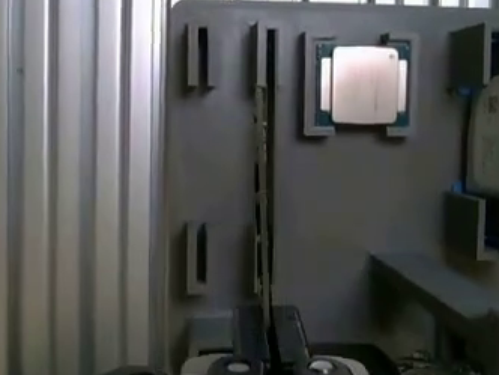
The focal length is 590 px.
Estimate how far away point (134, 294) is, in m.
0.34
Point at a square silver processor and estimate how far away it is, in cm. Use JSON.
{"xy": [362, 92], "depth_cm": 32.1}
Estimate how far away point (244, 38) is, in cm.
32.7
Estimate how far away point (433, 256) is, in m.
0.35
